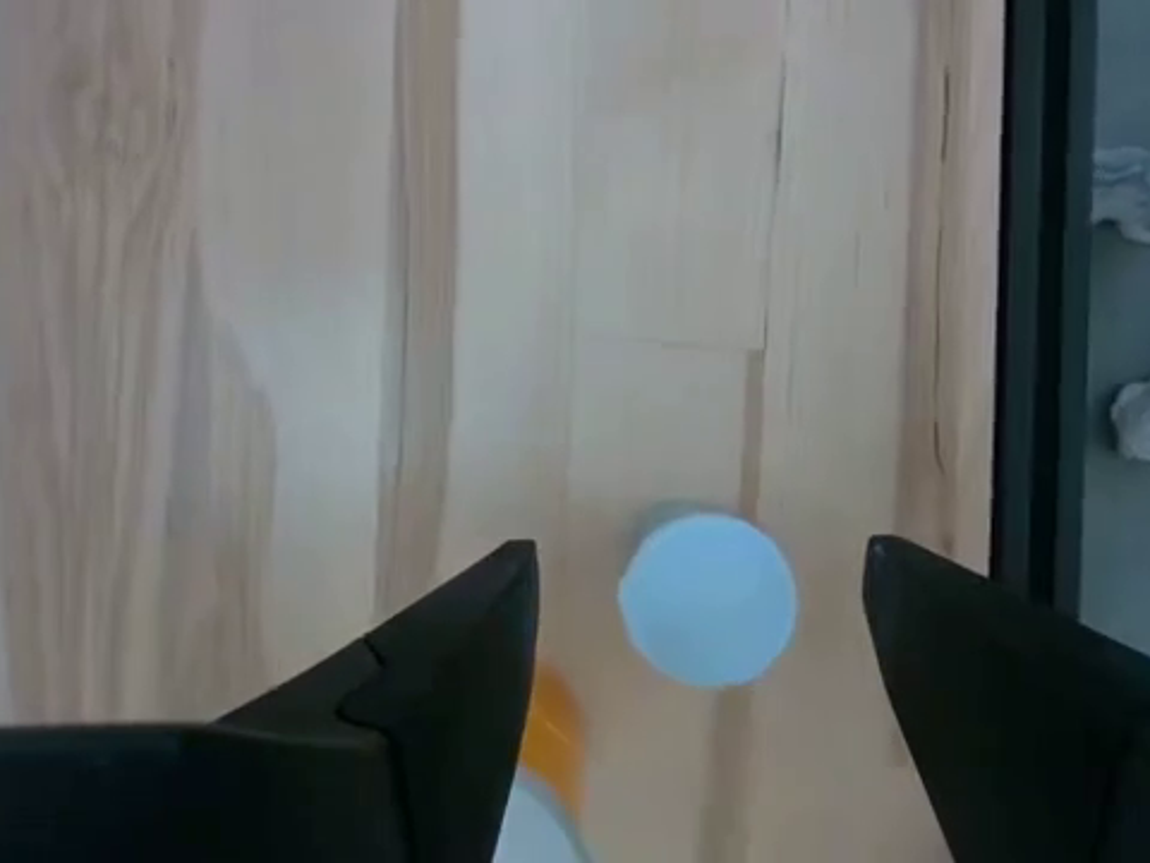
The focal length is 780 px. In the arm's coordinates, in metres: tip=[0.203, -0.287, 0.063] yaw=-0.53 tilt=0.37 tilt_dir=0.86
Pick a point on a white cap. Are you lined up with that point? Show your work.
White cap: at (727, 638)
Where the gripper would land: (656, 528)
Offset right in the image ~ 0.006 m
Offset up in the image ~ -0.013 m
Image right, in the arm's axes = (cos(yaw), sin(yaw)) = (cos(-0.53), sin(-0.53)) = (0.863, -0.506)
Image up, in the arm's axes = (-sin(yaw), cos(yaw)) = (0.506, 0.863)
Move = offset right * image right + offset up * image up = 0.006 * (0.863, -0.506) + (-0.013) * (0.506, 0.863) = (-0.001, -0.014) m
Goal = tip + move = (0.203, -0.287) + (-0.001, -0.014) = (0.202, -0.301) m
Length of the move = sqrt((-0.001)**2 + (-0.014)**2) = 0.014 m
Lined up (within 0.02 m)? 0.014 < 0.02, so yes
